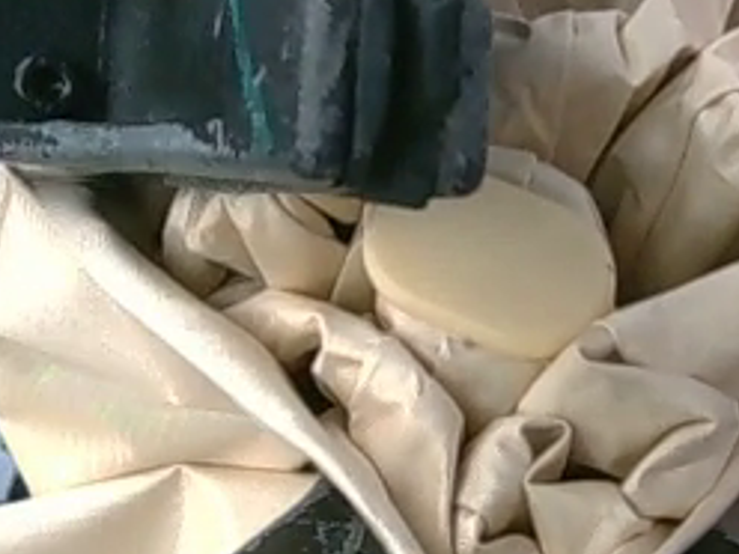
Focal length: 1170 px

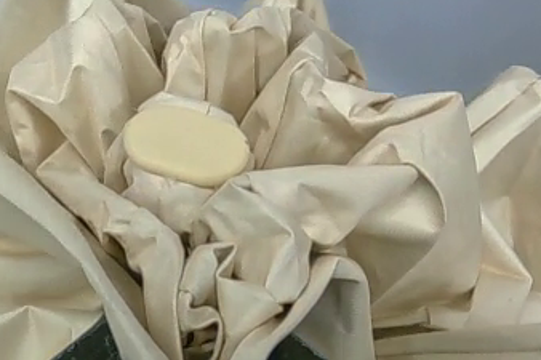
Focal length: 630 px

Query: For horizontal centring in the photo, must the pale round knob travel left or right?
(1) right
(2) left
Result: 1
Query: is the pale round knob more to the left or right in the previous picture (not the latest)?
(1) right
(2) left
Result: 1
